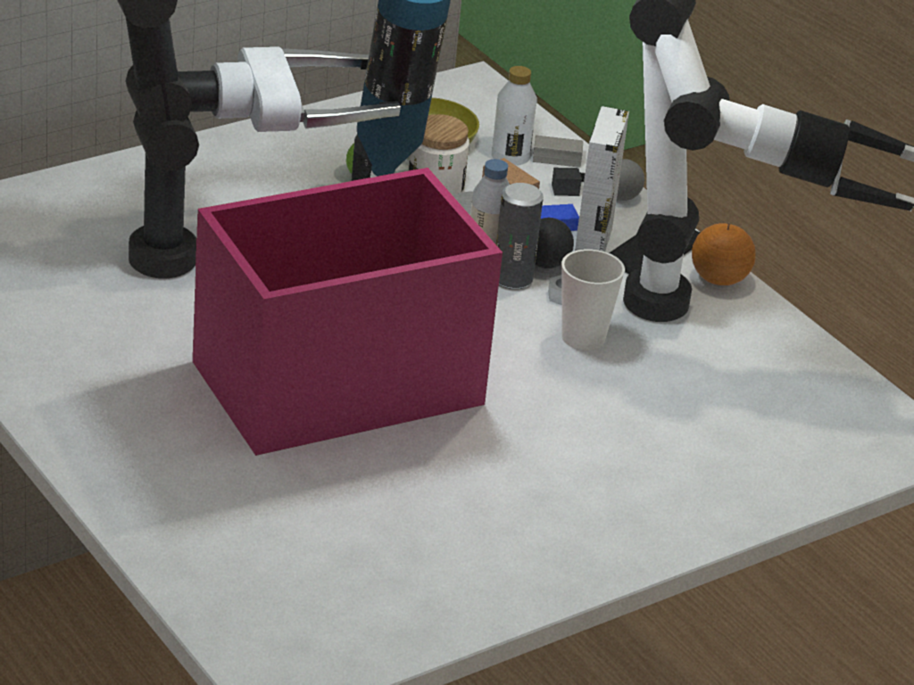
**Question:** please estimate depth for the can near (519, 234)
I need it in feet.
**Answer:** Approximately 10.9 feet

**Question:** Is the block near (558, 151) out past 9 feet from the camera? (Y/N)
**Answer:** Y

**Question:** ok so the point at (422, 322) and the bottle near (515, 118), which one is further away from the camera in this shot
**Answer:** The bottle near (515, 118)

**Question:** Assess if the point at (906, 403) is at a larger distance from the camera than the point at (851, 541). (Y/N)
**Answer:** N

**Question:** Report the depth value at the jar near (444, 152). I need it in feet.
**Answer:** Approximately 11.4 feet

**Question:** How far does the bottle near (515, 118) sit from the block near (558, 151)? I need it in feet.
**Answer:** Approximately 0.3 feet

